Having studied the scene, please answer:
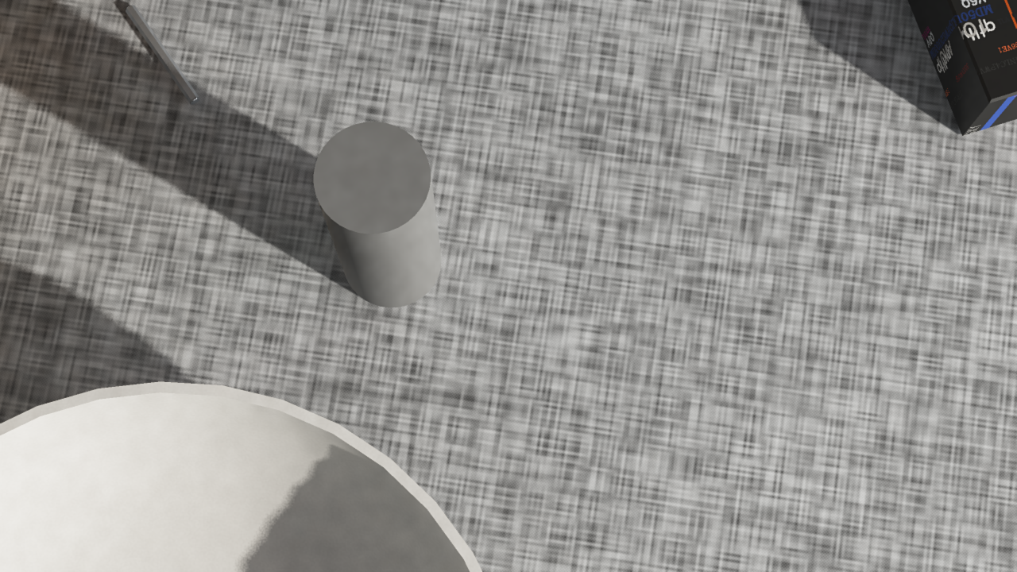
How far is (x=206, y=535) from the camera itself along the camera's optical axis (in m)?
0.50

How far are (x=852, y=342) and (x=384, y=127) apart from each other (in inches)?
6.62

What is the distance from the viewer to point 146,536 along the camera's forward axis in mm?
500

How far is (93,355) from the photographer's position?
52.2 centimetres

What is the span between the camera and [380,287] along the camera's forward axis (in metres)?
0.50

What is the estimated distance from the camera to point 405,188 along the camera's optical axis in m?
0.45

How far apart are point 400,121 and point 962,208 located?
17.8 centimetres

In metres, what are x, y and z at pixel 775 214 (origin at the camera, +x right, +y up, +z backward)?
(0.083, 0.022, -0.534)

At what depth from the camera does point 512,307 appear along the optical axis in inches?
20.73

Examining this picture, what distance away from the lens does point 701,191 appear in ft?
1.76

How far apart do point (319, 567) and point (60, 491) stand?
0.08 metres

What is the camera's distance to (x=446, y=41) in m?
0.55

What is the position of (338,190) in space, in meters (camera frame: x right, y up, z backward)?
(-0.044, 0.025, -0.445)

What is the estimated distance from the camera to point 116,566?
501 millimetres

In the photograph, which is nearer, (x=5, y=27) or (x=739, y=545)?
(x=739, y=545)

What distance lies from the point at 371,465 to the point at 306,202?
4.11 inches

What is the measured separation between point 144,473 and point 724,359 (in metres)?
0.18

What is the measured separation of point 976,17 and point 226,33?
0.766ft

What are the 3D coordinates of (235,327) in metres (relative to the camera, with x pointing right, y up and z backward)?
(-0.084, -0.013, -0.524)
